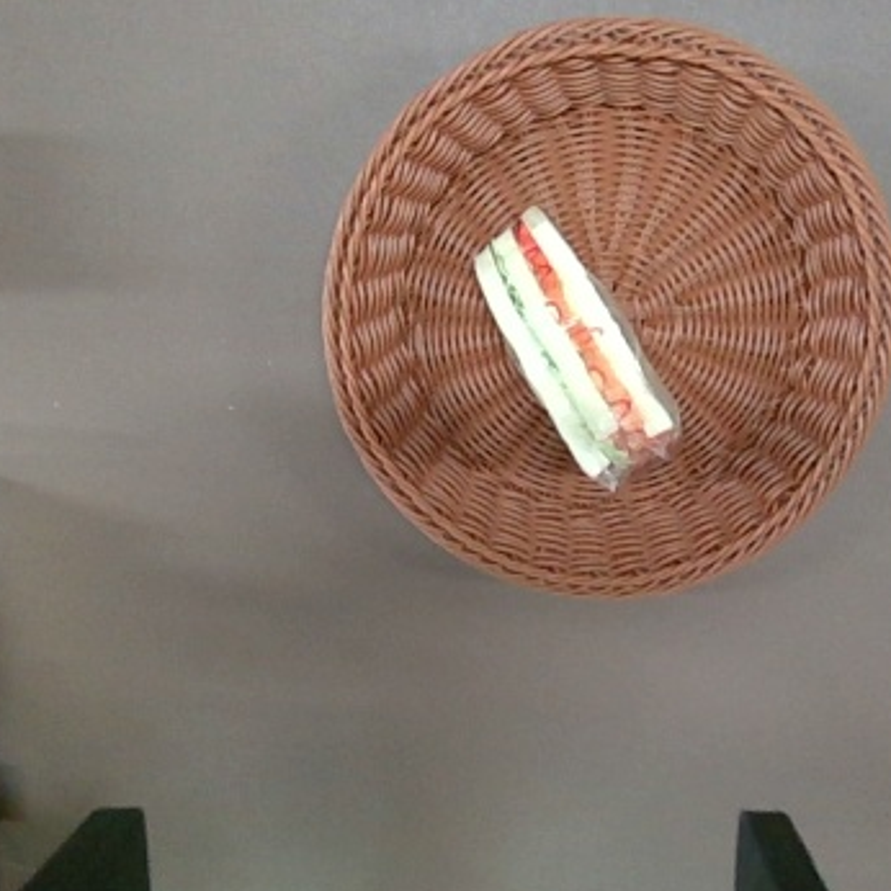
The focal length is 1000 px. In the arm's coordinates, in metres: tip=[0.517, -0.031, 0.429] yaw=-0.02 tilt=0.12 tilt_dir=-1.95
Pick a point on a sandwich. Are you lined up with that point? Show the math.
Sandwich: pixel (575, 343)
Spot straight below the gripper: (528, 398)
Offset right in the image ≈ 0.025 m
Offset up in the image ≈ 0.040 m
Image right, in the arm's axes = (cos(yaw), sin(yaw)) = (cos(-0.02), sin(-0.02)) = (1.000, -0.020)
Image up, in the arm's axes = (-sin(yaw), cos(yaw)) = (0.020, 1.000)
Move = offset right × image right + offset up × image up = 0.025 × (1.000, -0.020) + 0.040 × (0.020, 1.000) = (0.026, 0.040) m
New position = tip + move = (0.517, -0.031) + (0.026, 0.040) = (0.543, 0.009) m
Distance to move = √(0.026² + 0.040²) = 0.048 m
Lined up (within 0.02 m)? 0.048 ≥ 0.02, so no
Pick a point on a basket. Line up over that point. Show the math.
Basket: pixel (418, 184)
Spot straight below the gripper: (528, 398)
Offset right in the image ≈ -0.055 m
Offset up in the image ≈ 0.115 m
Image right, in the arm's axes = (cos(yaw), sin(yaw)) = (cos(-0.02), sin(-0.02)) = (1.000, -0.020)
Image up, in the arm's axes = (-sin(yaw), cos(yaw)) = (0.020, 1.000)
Move = offset right × image right + offset up × image up = -0.055 × (1.000, -0.020) + 0.115 × (0.020, 1.000) = (-0.053, 0.116) m
New position = tip + move = (0.517, -0.031) + (-0.053, 0.116) = (0.464, 0.085) m
Distance to move = √((-0.053)² + 0.116²) = 0.128 m
Lined up to begin with (within 0.02 m)? 0.128 ≥ 0.02, so no
